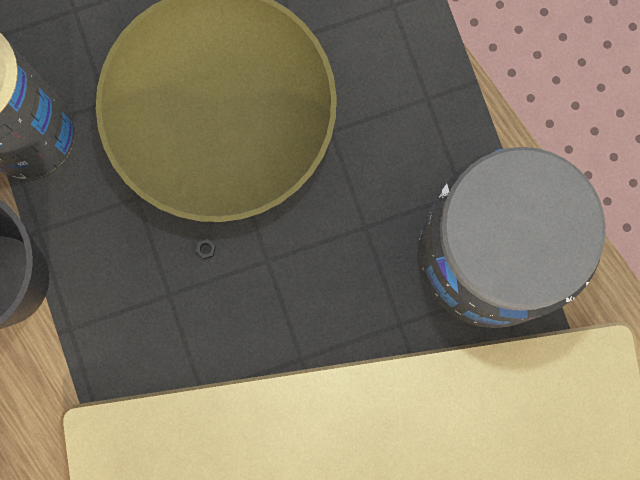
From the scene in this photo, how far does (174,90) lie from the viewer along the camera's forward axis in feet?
2.204

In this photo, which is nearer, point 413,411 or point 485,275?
point 485,275

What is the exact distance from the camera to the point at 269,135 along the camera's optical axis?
668 millimetres

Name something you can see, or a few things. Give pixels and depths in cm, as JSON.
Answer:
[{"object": "bowl", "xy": [216, 106], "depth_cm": 67.1}]

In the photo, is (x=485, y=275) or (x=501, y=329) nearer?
(x=485, y=275)

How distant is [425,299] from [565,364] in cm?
8.4

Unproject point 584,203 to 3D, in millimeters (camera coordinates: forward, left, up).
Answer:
(554, -124, 17)

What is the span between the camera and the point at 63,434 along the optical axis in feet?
2.102

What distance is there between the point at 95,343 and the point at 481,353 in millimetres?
213

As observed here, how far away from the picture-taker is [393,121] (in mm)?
673

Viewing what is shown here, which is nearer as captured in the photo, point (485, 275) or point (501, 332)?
point (485, 275)

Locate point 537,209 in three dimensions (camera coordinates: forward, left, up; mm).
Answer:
(554, -102, 14)

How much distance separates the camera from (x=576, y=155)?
1.547m

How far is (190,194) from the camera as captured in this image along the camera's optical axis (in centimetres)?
65.6

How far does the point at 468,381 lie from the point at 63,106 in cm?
26.8

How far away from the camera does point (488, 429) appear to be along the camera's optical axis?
63.9 centimetres

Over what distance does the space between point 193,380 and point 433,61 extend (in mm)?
226

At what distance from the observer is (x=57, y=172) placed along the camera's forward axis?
67.0cm
